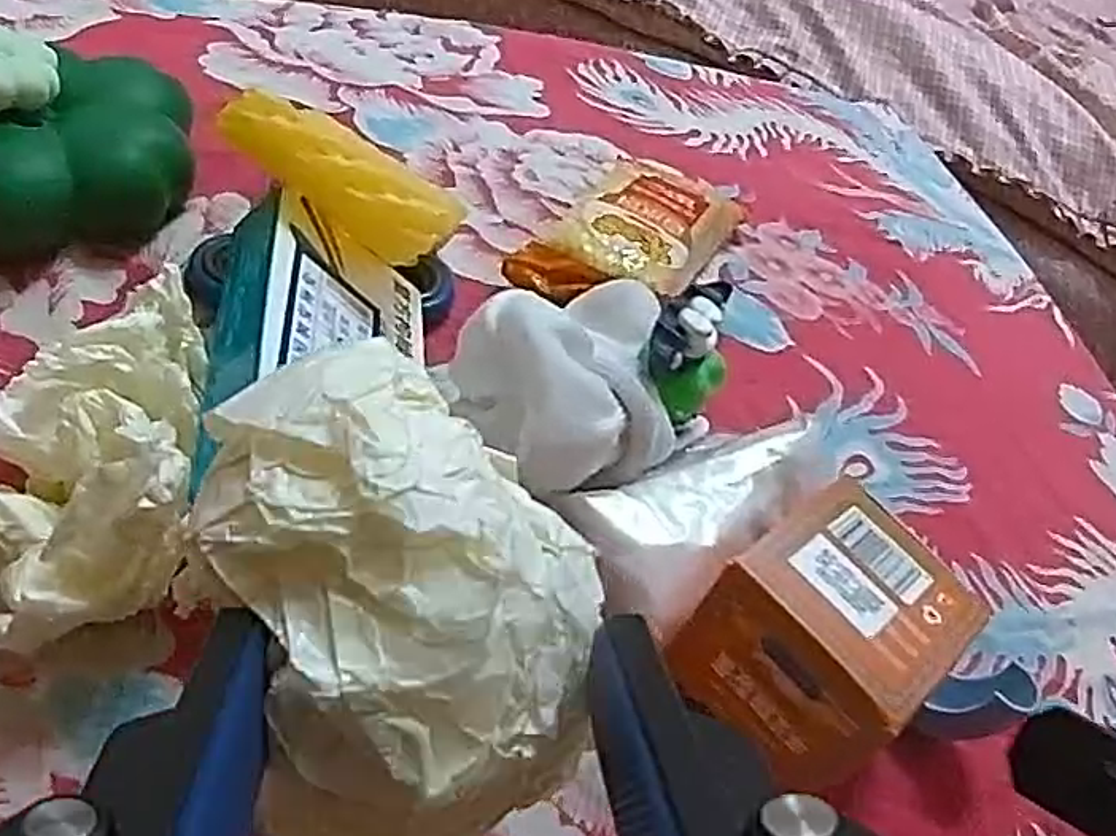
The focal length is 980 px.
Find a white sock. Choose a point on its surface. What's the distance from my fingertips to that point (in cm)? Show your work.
Where the fingertips would meet: at (442, 642), depth: about 13.1 cm
White sock: at (557, 391), depth: about 18.5 cm
Ahead = object depth - fingertip depth = 18.5 - 13.1 = 5.4 cm
Right of the fingertips: about 2.2 cm
Down from the fingertips: about -3.4 cm
Straight-line distance = sqrt(ahead^2 + right^2 + down^2) = sqrt(5.4^2 + 2.2^2 + (-3.4)^2) = 6.7 cm
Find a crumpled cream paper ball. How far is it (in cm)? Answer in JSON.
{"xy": [398, 577], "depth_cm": 11.3}
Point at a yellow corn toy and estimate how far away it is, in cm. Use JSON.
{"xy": [334, 172], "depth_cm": 21.4}
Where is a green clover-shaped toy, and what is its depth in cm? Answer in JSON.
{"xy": [42, 147], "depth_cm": 24.1}
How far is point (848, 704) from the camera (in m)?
0.152
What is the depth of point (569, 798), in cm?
17.8
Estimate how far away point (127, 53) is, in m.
0.340
